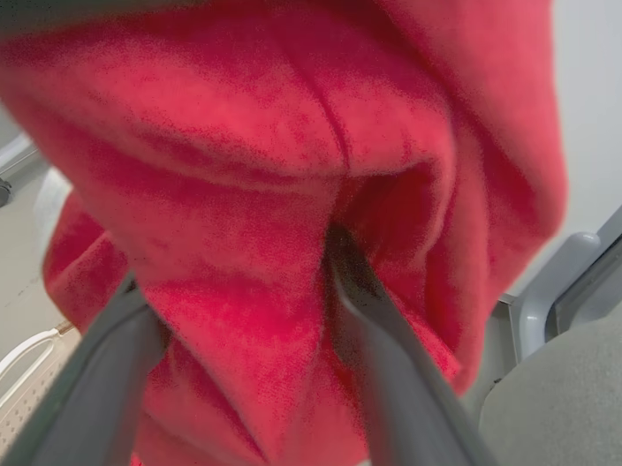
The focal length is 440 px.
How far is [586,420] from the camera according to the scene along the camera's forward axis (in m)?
0.37

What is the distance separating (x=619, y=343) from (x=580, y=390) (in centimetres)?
5.6

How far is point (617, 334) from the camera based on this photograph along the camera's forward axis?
417 millimetres

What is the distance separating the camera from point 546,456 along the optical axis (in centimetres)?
38.9

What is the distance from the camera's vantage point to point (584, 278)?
70.3 centimetres

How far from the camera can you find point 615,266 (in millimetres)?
668

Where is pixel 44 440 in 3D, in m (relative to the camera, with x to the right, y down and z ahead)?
(-0.037, 0.029, 0.056)

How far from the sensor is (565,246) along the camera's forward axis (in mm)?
667

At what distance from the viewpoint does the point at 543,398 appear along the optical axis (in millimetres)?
435

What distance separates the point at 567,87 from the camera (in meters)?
0.53

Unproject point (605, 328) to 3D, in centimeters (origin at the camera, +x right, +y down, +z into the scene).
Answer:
(27.4, 8.9, 43.6)

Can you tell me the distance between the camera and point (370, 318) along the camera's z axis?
0.08 m

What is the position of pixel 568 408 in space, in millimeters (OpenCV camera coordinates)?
(217, 149, 395)
